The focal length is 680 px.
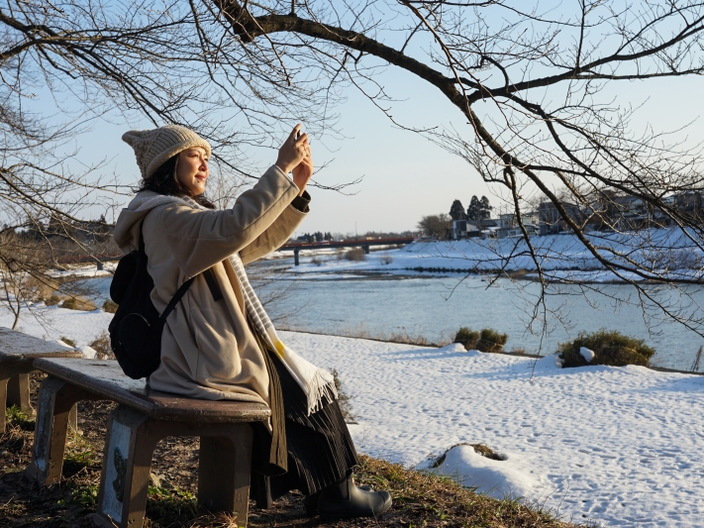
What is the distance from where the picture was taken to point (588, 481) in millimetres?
6944

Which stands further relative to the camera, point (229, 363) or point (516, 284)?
point (516, 284)

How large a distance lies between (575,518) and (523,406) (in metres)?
5.00

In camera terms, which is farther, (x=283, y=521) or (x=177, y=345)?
(x=283, y=521)

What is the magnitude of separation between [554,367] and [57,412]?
12.1m

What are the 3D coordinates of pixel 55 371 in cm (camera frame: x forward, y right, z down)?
(284, -123, 45)

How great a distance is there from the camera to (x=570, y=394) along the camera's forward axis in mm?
11404

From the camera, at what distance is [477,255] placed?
16.8ft

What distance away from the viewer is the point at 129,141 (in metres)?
2.43

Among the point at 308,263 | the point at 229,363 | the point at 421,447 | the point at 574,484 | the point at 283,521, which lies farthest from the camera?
the point at 308,263

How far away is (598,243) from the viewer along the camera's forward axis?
448 cm

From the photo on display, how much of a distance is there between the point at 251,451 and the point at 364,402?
928 centimetres

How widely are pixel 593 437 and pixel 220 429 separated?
25.1 feet

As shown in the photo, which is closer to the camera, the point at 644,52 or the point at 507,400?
the point at 644,52

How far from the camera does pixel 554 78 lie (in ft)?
13.1

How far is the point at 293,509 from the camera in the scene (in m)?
2.82

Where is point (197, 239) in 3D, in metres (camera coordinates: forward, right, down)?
(2.12, -0.48, -0.08)

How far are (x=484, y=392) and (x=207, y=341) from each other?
1030 cm

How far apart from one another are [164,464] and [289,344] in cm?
1349

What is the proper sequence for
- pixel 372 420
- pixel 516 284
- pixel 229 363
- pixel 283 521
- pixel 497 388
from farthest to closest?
pixel 497 388, pixel 372 420, pixel 516 284, pixel 283 521, pixel 229 363

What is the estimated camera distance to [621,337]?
1371 cm

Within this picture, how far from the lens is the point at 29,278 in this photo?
24.7 ft

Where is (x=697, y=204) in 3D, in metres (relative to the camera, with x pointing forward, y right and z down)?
(4.00, 2.03, -0.35)
